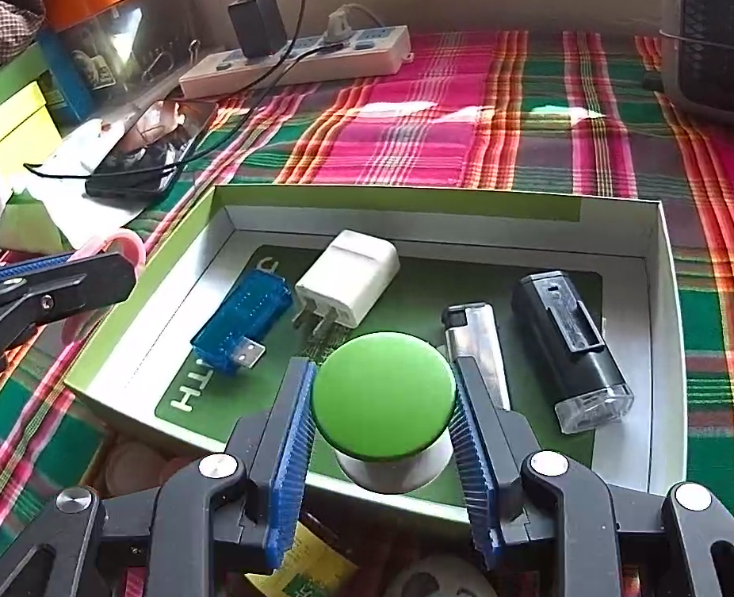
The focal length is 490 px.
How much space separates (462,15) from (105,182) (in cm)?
42.4

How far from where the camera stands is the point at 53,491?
0.195 metres

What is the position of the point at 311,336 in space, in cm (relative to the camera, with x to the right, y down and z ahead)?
(-2.6, 1.8, 22.6)

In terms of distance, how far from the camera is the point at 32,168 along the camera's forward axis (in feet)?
1.077

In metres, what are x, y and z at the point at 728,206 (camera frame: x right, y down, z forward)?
(0.209, -0.048, 0.221)

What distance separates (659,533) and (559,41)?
0.480 metres

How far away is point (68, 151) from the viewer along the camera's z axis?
35.2 centimetres

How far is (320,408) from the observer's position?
10.9 cm

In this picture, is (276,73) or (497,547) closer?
(497,547)

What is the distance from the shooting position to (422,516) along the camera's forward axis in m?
0.130

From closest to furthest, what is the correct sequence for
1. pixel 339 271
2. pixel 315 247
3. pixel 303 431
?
pixel 303 431 < pixel 339 271 < pixel 315 247

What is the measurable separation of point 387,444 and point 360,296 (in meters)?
0.118

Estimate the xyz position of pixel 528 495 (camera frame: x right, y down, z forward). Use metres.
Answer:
(0.028, 0.035, 0.078)

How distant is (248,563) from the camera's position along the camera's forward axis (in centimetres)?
7.1

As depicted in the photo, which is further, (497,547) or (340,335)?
(340,335)

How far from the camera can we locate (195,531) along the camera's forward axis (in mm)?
66

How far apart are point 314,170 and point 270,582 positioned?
0.870 feet

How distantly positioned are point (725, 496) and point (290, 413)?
15.8 centimetres

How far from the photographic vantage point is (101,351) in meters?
0.210

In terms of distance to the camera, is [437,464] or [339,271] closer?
[437,464]

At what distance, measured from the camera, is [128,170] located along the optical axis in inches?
13.97

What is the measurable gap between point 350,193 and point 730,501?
0.733 ft

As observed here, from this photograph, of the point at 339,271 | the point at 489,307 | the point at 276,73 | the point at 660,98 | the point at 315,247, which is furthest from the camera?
the point at 276,73
